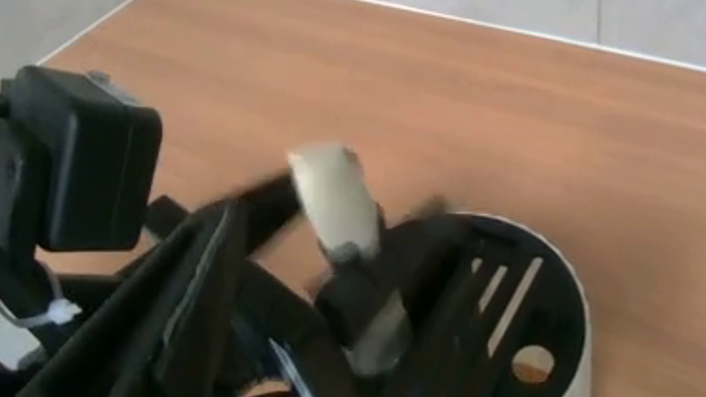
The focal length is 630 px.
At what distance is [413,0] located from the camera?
890 mm

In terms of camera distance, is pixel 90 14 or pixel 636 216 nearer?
pixel 636 216

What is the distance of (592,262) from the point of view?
53.5 cm

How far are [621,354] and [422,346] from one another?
245mm

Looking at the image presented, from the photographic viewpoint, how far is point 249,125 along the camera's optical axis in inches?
33.01

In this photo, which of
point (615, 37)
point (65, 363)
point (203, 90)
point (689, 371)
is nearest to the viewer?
point (65, 363)

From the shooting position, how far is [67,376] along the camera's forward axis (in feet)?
0.268

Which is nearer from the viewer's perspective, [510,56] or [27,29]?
[510,56]

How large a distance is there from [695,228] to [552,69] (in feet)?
0.963

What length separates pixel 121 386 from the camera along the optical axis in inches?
3.14

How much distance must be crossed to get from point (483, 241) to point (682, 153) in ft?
1.193

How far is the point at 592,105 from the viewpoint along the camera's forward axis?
67.9 centimetres

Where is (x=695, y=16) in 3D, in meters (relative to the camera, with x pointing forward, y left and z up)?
(0.624, -0.362, 0.195)

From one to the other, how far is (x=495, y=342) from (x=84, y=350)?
0.250m

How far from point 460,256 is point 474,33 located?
56.9 cm

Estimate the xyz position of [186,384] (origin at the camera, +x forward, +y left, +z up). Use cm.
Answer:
(9.2, 2.4, -2.7)

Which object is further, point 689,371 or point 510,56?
point 510,56

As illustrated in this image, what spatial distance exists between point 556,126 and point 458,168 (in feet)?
0.397

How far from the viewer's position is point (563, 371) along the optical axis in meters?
0.286

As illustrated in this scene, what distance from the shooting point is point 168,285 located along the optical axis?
9.9 cm

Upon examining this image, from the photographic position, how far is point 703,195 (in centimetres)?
54.7

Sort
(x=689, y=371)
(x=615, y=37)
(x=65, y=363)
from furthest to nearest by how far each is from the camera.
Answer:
(x=615, y=37)
(x=689, y=371)
(x=65, y=363)

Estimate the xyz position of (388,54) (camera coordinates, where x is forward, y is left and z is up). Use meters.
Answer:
(0.863, -0.051, 0.197)
